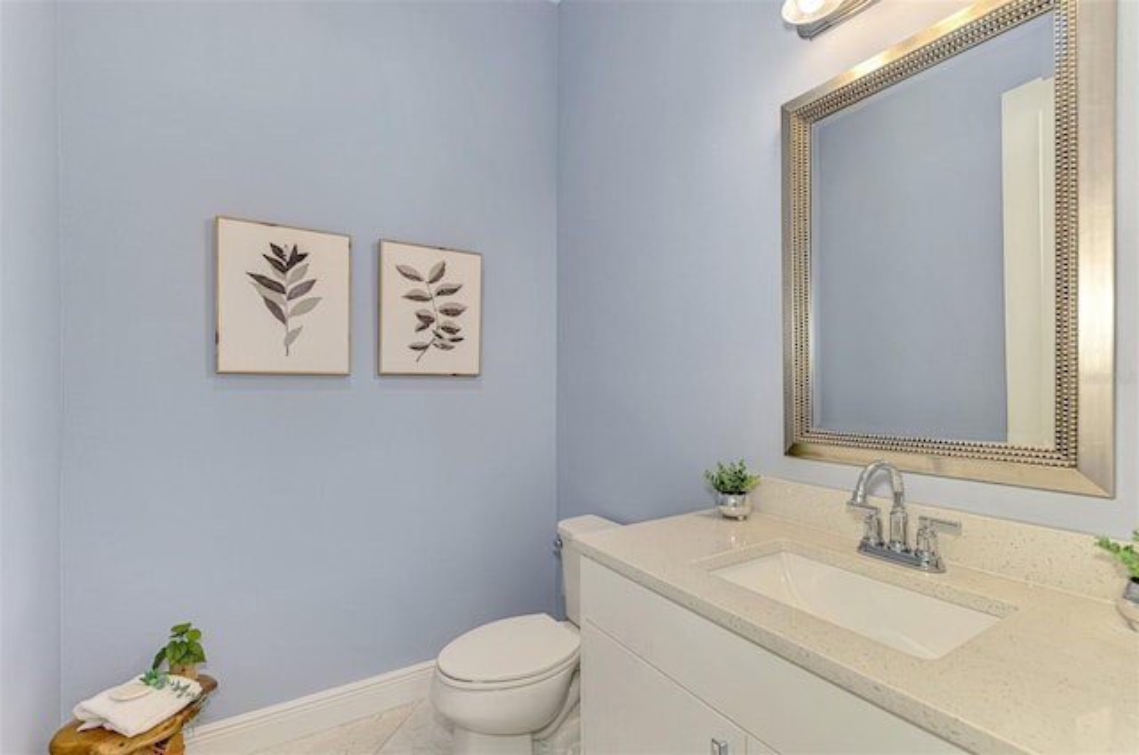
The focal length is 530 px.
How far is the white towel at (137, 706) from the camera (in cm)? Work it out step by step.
Edges: (82, 729), (196, 680)
Actual size ≈ 31.8 cm
Size in pixels = √((196 − 82)² + (729 − 680)²) = 124 px
Depth = focal length × actual size / size in pixels = 530 × 31.8 / 124 = 135.9 cm
